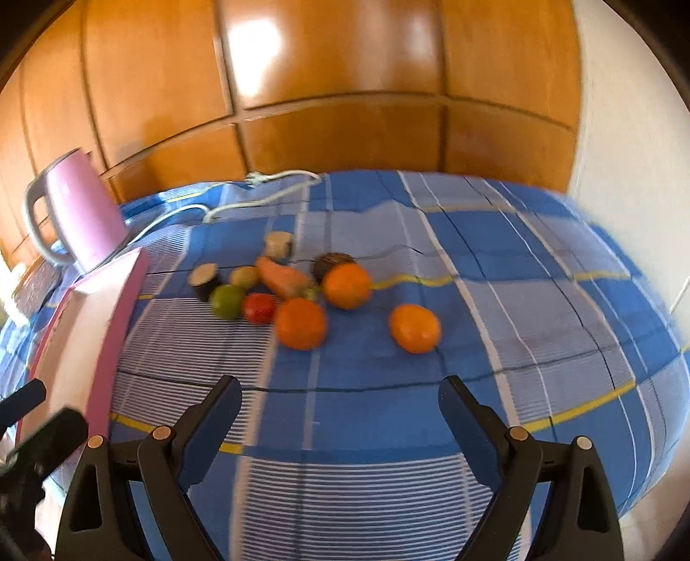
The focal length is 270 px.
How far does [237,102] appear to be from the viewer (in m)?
0.37

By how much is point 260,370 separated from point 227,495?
0.10 m

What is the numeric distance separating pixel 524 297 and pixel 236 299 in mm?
278

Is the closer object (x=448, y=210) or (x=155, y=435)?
(x=155, y=435)

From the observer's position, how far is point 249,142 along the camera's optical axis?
430 mm

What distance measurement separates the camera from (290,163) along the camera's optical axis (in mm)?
465

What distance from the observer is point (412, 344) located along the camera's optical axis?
0.597ft

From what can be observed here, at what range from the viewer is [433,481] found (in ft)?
0.40

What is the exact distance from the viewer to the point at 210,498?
0.12 metres

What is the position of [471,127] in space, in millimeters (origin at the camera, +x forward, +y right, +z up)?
(395, 262, 345)

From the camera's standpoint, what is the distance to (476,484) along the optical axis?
0.11m

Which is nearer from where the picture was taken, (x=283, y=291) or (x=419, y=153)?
(x=283, y=291)

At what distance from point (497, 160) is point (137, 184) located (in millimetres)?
821

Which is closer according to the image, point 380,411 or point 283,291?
point 380,411

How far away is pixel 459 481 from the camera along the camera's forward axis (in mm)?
118

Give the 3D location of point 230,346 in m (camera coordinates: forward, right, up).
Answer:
(0.212, -0.093, -0.039)

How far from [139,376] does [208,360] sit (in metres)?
0.08

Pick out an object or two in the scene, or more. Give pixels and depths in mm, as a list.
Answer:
- big orange (300,323): 192 mm
- small yellowish fruit (244,276): 254 mm
- red tomato (259,307): 219 mm
- blue checked cloth (539,302): 212 mm
- carrot (283,277): 236 mm
- green lime (227,301): 222 mm
